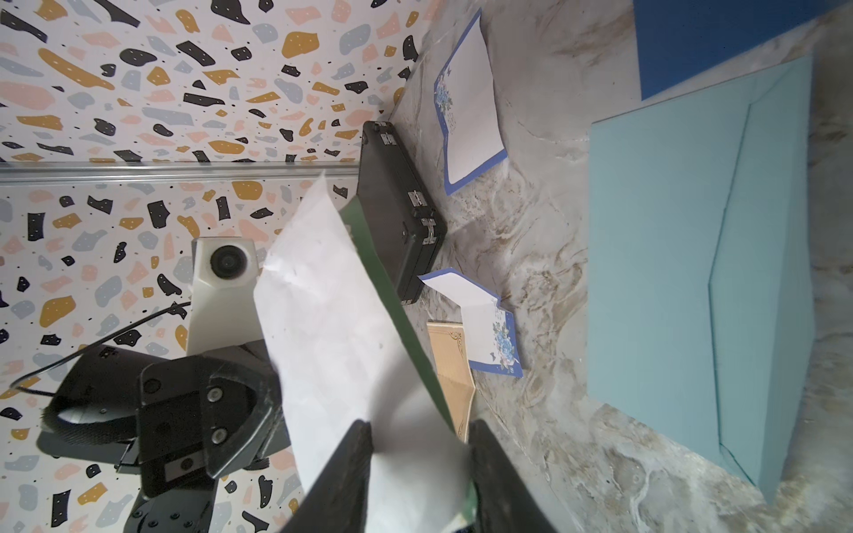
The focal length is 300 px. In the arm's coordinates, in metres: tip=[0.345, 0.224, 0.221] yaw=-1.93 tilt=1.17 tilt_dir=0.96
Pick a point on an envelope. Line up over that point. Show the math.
Envelope: at (703, 308)
Spot straight below the gripper: (422, 435)
Gap right in the image ~ -0.020 m, ignoring height (the point only appears right of the landing spot because of the viewpoint)
Gap up in the image ~ 0.002 m
Image right, in the arm's axes = (cos(yaw), sin(yaw)) = (cos(-1.93), sin(-1.93)) = (-0.352, -0.936)
Image up, in the arm's axes = (-sin(yaw), cos(yaw)) = (0.936, -0.352)
Move = gap right * image right + gap up * image up = -0.020 * (-0.352, -0.936) + 0.002 * (0.936, -0.352) = (0.009, 0.018) m
Goal = tip + move = (0.345, 0.224) + (0.009, 0.018) = (0.354, 0.242) m
Distance to move = sqrt(0.009**2 + 0.018**2) = 0.02012 m
Lined up already (within 0.02 m)? 0.02012 >= 0.02, so no
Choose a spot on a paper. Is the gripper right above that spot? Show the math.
Paper: at (475, 150)
Spot straight below the gripper: (422, 435)
Gap right in the image ~ -0.263 m, ignoring height (the point only appears right of the landing spot because of the viewpoint)
Gap up in the image ~ 0.114 m
Image right, in the arm's axes = (cos(yaw), sin(yaw)) = (cos(-1.93), sin(-1.93)) = (-0.352, -0.936)
Image up, in the arm's axes = (-sin(yaw), cos(yaw)) = (0.936, -0.352)
Move = gap right * image right + gap up * image up = -0.263 * (-0.352, -0.936) + 0.114 * (0.936, -0.352) = (0.199, 0.206) m
Goal = tip + move = (0.345, 0.224) + (0.199, 0.206) = (0.544, 0.430) m
Distance to move = sqrt(0.199**2 + 0.206**2) = 0.286 m
Lined up (within 0.02 m)? 0.286 >= 0.02, so no
